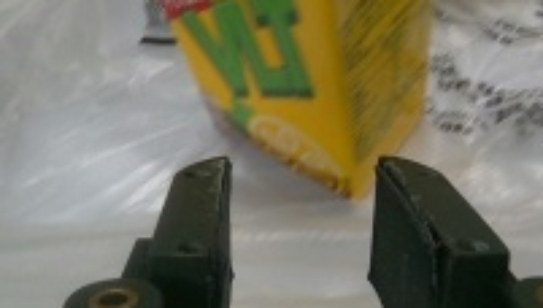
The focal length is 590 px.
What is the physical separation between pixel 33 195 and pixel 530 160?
171mm

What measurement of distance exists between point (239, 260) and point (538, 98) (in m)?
0.110

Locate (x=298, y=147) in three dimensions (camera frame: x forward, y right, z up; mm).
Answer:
(178, 8, 2)

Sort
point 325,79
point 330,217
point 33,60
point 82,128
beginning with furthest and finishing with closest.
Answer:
point 33,60 > point 82,128 > point 330,217 > point 325,79

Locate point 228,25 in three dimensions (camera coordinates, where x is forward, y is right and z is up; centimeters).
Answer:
(15.0, -1.1, 3.2)

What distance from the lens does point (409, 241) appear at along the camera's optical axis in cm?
8.3

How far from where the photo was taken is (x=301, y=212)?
0.613ft

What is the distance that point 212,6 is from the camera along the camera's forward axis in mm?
149

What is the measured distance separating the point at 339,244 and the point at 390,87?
0.050 meters

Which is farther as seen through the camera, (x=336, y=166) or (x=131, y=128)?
(x=131, y=128)

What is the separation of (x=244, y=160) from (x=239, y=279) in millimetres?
45

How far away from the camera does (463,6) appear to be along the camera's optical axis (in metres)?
0.221

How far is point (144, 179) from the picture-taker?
208 millimetres

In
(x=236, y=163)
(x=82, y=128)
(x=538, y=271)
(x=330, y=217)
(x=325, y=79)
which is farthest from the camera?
(x=82, y=128)

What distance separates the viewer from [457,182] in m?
0.181

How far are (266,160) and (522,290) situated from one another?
13.7 cm

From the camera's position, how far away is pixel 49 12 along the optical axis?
27.1 cm

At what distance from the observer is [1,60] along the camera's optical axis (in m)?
0.259

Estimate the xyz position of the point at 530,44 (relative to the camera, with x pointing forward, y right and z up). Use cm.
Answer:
(20.6, 9.0, 3.8)

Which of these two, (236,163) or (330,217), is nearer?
(330,217)

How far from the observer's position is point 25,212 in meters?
0.211

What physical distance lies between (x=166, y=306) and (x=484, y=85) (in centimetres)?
15.9
